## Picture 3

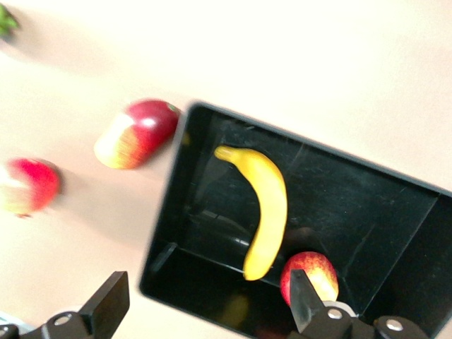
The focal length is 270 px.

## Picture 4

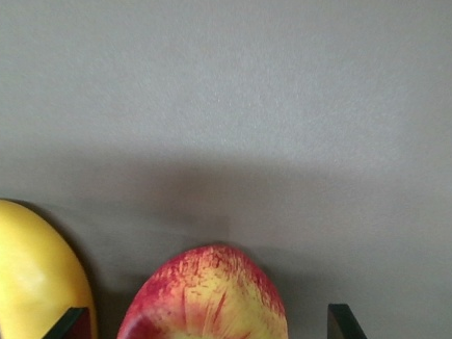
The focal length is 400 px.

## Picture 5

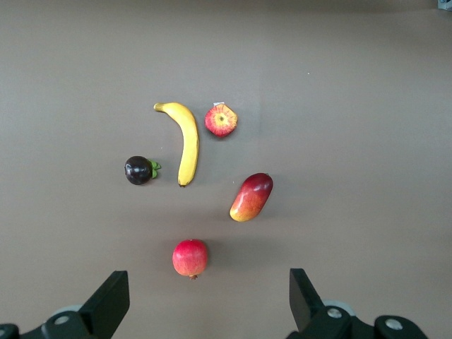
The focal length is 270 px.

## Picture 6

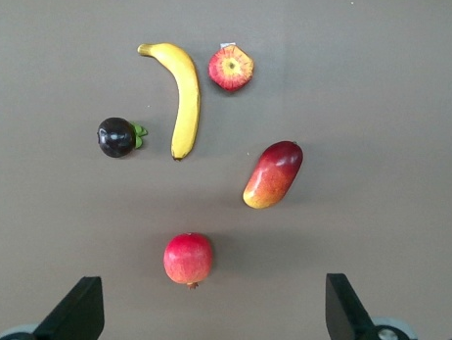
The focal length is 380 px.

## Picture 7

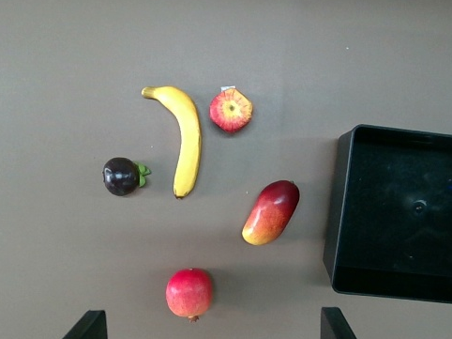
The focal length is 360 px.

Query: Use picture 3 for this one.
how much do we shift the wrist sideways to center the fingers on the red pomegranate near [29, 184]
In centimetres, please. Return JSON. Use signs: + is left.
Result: {"left_cm": 25.7}
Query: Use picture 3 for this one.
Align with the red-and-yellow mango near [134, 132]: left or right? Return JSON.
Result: {"answer": "left"}
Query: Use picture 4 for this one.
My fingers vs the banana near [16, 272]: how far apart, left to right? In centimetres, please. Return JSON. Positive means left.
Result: {"left_cm": 8.5}
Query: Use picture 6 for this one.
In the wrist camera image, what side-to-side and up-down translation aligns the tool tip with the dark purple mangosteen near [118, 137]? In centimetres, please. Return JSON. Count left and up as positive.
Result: {"left_cm": 17.6, "up_cm": 3.0}
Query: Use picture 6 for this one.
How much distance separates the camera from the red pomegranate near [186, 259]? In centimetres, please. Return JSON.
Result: {"answer_cm": 57.8}
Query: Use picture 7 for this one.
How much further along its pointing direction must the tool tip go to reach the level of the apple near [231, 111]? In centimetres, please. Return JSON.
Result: {"answer_cm": 41.3}
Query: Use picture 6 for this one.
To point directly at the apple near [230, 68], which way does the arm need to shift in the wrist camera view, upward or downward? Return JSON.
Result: {"answer": "up"}
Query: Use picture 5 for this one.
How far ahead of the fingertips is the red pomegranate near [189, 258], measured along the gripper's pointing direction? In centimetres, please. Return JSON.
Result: {"answer_cm": 40.2}
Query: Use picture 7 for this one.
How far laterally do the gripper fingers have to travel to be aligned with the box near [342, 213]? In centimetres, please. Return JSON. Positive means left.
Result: {"left_cm": -15.7}
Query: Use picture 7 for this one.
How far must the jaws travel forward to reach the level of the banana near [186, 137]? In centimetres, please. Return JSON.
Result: {"answer_cm": 43.3}
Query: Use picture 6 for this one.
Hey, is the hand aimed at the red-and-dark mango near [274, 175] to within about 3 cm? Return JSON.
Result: {"answer": false}
